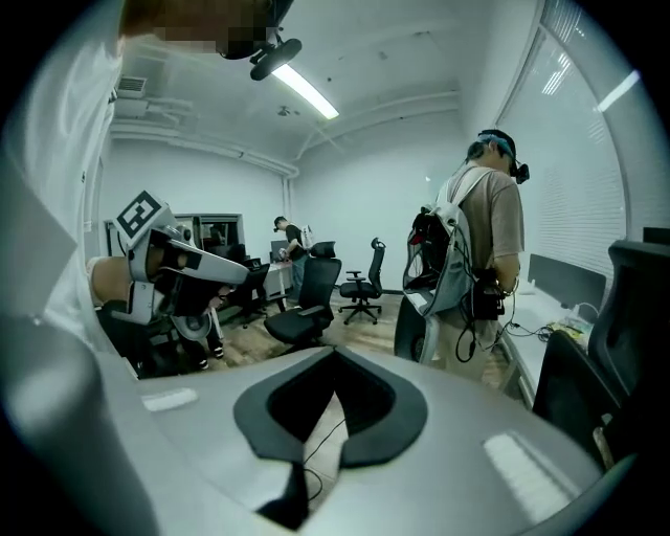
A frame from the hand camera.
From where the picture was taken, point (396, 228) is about 2.73 m away.
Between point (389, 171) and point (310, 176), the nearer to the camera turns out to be point (389, 171).
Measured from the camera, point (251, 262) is 1.93 m away.
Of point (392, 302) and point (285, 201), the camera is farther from point (285, 201).
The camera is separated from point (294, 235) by 2.43 m.
